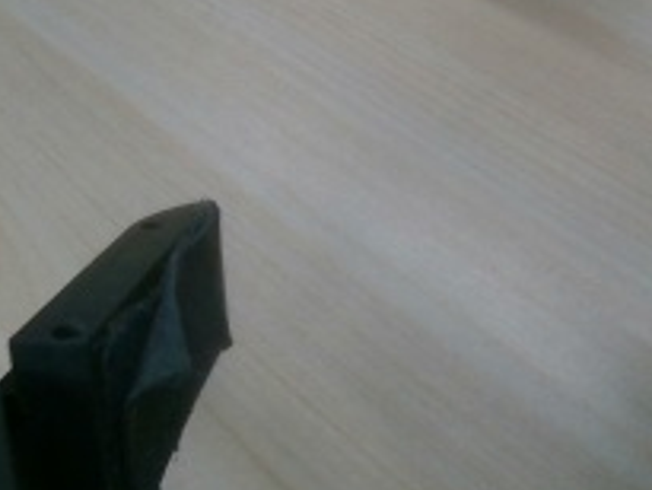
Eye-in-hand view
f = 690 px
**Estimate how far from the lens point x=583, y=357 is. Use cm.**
About 12.1 cm.

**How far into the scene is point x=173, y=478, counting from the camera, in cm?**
Point x=173, y=478 sits about 12.7 cm away.

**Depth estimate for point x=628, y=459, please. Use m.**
About 0.114 m.

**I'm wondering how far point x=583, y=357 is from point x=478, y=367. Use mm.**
It's about 19 mm.

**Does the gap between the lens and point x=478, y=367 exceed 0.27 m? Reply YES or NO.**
NO.

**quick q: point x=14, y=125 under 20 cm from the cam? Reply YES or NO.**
YES.

